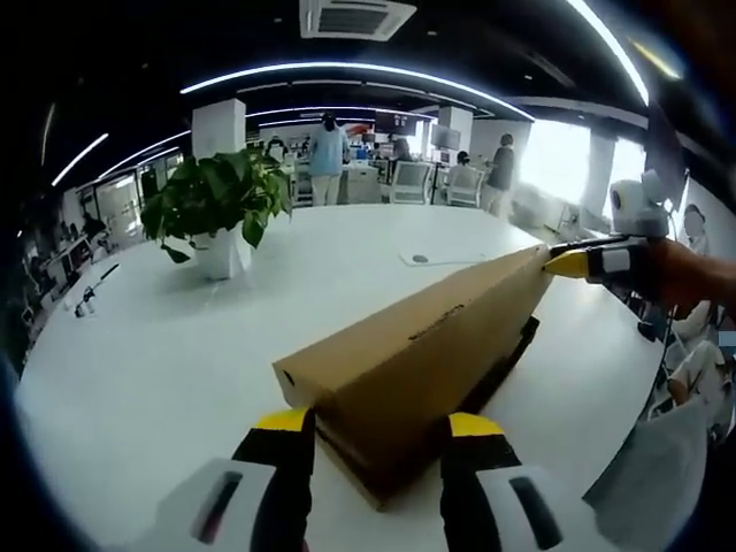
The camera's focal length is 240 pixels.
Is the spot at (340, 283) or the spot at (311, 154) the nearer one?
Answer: spot at (340, 283)
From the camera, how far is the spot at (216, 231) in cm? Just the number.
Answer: 39.4
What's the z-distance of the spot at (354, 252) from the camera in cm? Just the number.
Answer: 61.4
